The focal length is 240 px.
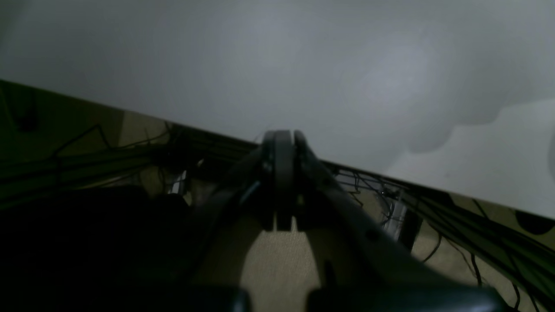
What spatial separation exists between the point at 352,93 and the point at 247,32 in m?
0.078

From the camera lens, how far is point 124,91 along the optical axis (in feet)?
0.531

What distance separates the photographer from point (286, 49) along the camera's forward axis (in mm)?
151

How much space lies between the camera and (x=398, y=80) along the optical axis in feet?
0.482

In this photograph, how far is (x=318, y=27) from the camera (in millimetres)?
148

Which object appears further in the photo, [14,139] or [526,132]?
[14,139]

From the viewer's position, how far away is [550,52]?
136 millimetres

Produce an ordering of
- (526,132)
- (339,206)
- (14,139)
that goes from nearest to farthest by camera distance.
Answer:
(339,206)
(526,132)
(14,139)

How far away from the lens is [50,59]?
16.0 cm

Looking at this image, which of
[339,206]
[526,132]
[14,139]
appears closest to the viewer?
[339,206]

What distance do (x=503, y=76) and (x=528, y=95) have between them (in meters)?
0.019

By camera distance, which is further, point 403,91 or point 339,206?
point 403,91

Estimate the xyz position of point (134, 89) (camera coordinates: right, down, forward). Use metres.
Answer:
(-0.102, -0.047, 0.161)

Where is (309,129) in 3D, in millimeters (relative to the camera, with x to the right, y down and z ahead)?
(18, -19, 155)

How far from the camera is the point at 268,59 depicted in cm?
15.3

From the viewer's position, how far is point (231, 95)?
0.157 meters

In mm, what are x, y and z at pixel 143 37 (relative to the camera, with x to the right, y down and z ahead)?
(-93, -82, 157)

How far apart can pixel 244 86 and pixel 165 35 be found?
0.063m

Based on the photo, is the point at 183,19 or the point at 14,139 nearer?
the point at 183,19

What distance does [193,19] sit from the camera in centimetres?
15.4

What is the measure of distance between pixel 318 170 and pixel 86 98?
0.568 feet

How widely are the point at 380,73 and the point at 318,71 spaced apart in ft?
0.129

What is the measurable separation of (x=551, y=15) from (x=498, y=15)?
30 millimetres
